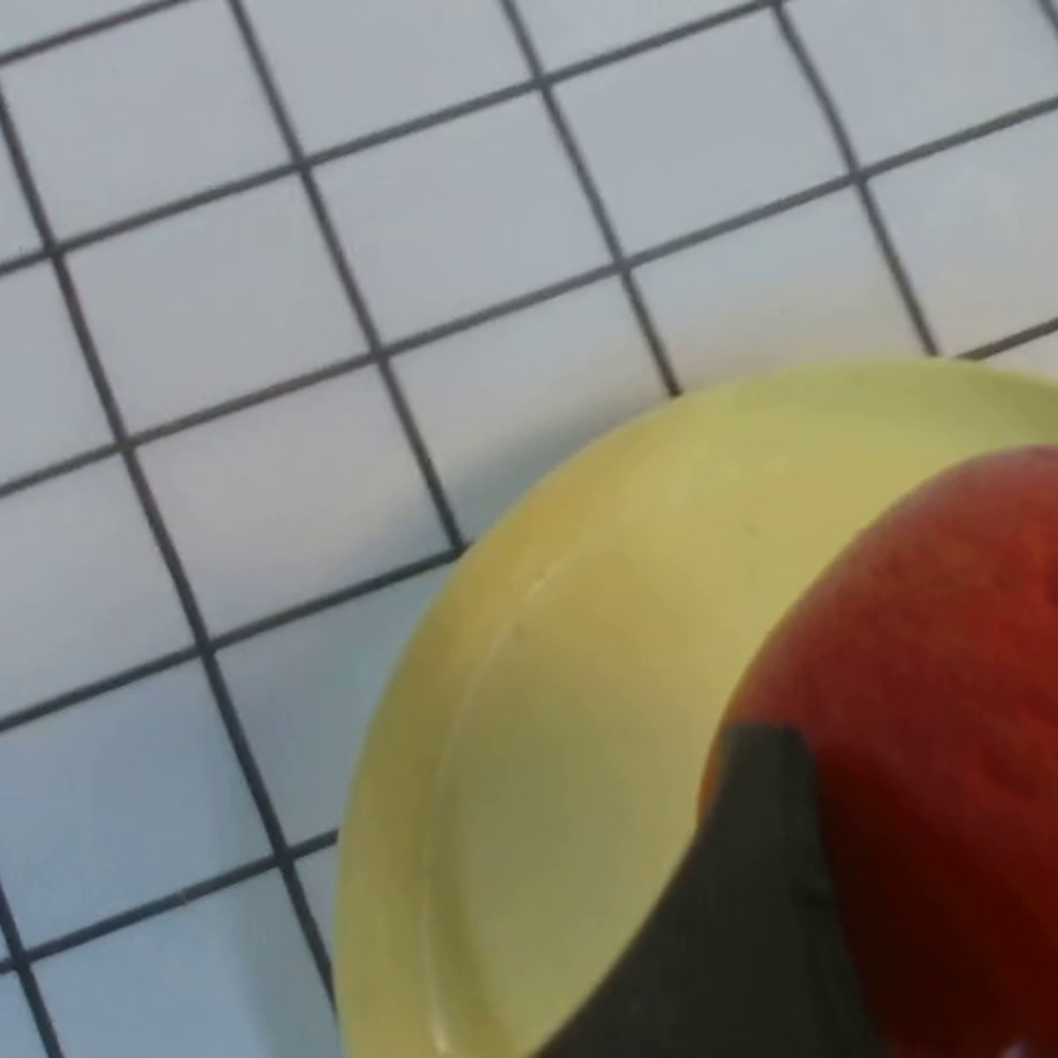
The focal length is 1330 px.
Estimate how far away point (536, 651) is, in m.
0.244
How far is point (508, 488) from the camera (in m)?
0.253
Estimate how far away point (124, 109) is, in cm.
26.3
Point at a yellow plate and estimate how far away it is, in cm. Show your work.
Position in the image: (560, 706)
Opposite edges: (336, 945), (988, 368)
Apparent size = sqrt((988 - 336)^2 + (945 - 368)^2) = 871 px
Actual size ≈ 14.9 cm
Distance from the camera = focal length * actual size / apparent size = 1330 * 14.9 / 871 = 22.8 cm
